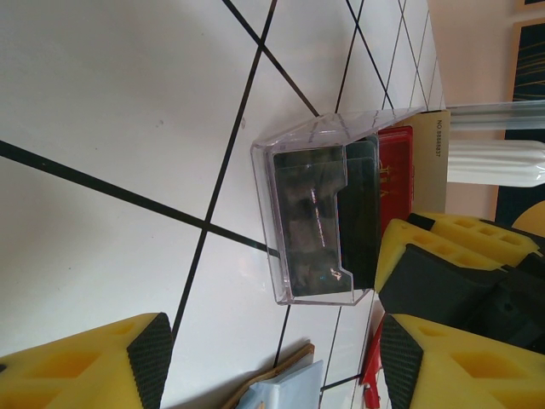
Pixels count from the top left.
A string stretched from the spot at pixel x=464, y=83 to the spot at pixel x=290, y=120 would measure 61 cm.
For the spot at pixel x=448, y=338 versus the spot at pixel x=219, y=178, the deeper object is the spot at pixel x=219, y=178.
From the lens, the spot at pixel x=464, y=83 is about 65 cm away.
